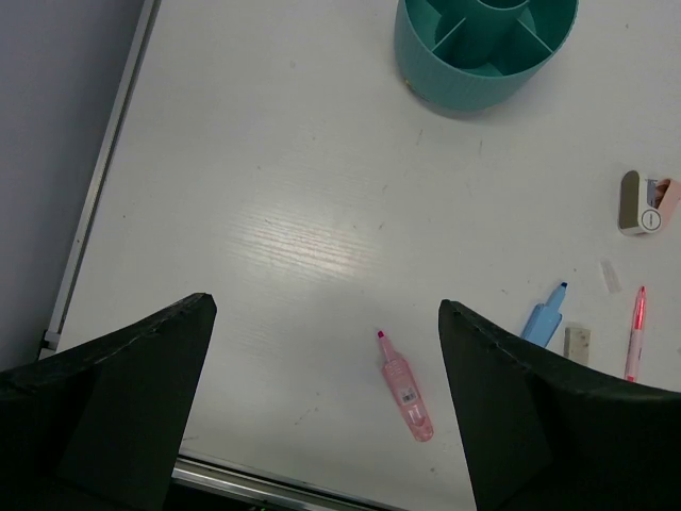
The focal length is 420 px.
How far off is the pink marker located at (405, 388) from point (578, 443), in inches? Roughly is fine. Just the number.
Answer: 14
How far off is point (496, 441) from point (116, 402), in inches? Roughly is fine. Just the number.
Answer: 3
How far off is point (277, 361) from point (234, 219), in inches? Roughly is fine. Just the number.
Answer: 6
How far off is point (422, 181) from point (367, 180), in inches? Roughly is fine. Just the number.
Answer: 2
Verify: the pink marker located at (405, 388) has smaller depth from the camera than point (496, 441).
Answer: no
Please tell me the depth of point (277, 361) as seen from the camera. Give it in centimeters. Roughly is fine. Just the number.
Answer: 42
